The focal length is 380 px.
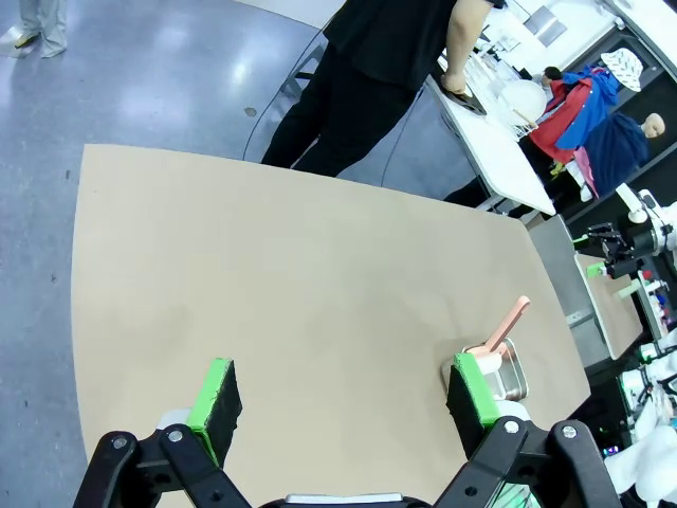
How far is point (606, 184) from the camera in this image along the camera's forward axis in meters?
2.418

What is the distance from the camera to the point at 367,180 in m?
2.158

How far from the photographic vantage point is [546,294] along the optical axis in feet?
3.294

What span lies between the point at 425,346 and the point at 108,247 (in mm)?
491

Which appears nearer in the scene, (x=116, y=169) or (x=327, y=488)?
(x=327, y=488)

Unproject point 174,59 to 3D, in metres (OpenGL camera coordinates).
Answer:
(-0.896, 1.098, -1.778)

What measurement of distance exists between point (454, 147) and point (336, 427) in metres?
3.249

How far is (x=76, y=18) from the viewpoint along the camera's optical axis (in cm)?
149.2

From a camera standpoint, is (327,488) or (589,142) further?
(589,142)

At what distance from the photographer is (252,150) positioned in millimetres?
1776

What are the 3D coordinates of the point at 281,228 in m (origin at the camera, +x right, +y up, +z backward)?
(-0.081, 0.046, -0.554)

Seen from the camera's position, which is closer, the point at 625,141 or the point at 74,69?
the point at 74,69

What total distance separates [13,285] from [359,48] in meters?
1.242

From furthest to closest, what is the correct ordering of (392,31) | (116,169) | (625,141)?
(625,141)
(392,31)
(116,169)

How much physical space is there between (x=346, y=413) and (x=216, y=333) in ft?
0.630

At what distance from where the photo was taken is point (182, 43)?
188.1 centimetres

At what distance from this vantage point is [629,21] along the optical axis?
10.014ft

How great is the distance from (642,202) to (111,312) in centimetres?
86.5

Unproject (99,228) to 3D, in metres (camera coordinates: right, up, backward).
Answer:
(-0.279, 0.037, -0.392)

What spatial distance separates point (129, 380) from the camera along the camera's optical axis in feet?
1.109

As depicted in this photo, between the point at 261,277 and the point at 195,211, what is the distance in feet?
0.413

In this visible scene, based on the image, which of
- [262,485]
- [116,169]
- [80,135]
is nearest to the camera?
[262,485]

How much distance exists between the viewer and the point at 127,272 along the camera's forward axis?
1.281ft
